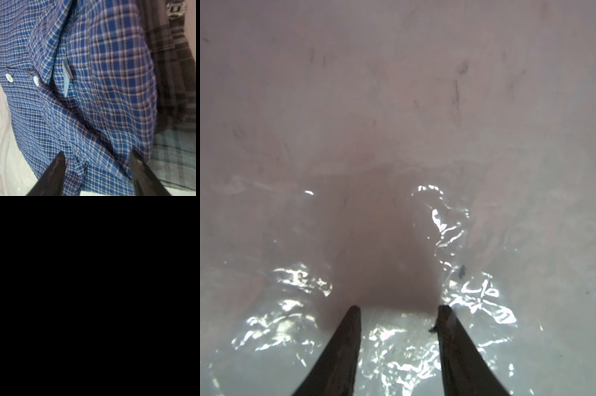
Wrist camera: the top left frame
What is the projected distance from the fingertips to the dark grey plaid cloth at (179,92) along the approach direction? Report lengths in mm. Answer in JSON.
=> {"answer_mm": 22}
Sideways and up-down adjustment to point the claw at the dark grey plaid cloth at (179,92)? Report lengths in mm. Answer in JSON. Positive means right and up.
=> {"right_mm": 63, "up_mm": 42}
